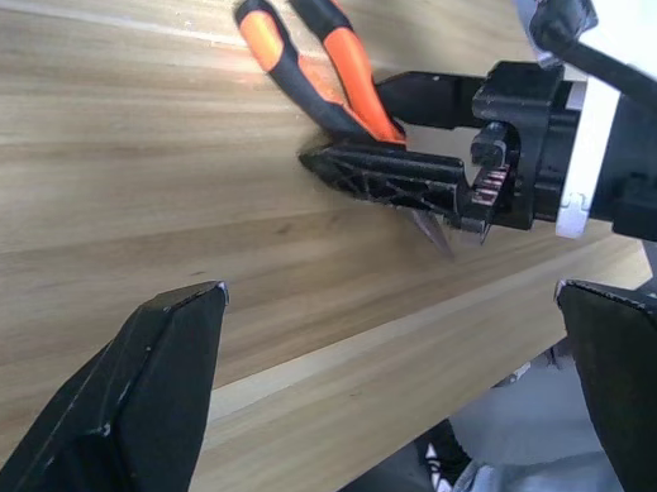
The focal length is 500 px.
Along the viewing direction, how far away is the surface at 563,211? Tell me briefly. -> 0.181m from the camera.
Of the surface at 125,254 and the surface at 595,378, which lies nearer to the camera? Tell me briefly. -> Going with the surface at 595,378.
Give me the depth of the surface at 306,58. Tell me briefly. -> Its depth is about 0.239m.
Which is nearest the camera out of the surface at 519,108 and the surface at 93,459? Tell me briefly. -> The nearer one is the surface at 93,459.
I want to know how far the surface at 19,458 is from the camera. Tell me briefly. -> The depth is 0.059m.
